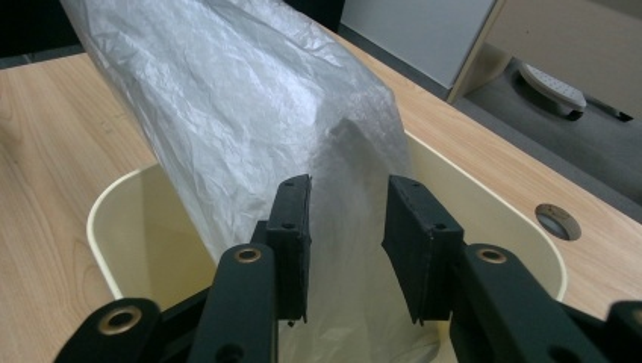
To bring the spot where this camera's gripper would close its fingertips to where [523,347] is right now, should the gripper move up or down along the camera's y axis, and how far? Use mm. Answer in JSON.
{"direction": "down", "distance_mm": 17}

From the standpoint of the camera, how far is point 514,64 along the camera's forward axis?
193.0cm

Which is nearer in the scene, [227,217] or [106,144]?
[227,217]

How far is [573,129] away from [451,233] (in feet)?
6.431

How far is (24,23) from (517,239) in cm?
134.1

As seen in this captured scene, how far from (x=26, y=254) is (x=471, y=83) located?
176.0cm

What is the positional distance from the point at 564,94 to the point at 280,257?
6.586ft

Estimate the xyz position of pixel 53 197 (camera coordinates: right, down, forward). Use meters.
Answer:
(-0.233, 0.014, 0.286)

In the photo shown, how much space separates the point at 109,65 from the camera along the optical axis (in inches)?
5.24

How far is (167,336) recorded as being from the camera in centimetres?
5.8

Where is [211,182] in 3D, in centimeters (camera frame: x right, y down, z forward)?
(-3.4, 0.0, 10.3)

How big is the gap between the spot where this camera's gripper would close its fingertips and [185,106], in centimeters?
6.6

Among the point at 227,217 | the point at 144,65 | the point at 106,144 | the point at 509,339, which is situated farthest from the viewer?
the point at 106,144

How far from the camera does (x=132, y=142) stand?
0.341 meters

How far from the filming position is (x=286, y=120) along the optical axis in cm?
11.2

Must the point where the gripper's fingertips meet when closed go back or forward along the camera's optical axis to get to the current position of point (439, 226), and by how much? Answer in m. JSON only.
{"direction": "back", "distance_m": 0.038}

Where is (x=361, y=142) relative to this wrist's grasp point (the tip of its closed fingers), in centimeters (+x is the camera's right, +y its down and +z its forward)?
(0.6, -2.0, 0.7)

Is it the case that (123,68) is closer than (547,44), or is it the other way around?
(123,68)

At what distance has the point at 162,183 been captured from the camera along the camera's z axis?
0.502 ft

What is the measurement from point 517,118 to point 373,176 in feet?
5.773

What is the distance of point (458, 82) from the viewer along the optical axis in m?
1.498

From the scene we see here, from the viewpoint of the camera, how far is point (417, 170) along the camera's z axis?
0.632ft

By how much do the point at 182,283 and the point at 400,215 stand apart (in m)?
0.165

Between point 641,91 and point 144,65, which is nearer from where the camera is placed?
point 144,65

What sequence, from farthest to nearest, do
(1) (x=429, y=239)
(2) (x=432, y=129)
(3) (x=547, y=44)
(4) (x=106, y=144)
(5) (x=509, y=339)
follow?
(3) (x=547, y=44), (2) (x=432, y=129), (4) (x=106, y=144), (1) (x=429, y=239), (5) (x=509, y=339)

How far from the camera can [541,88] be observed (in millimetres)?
1673

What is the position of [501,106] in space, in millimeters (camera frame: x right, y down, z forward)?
(909, -373, 1638)
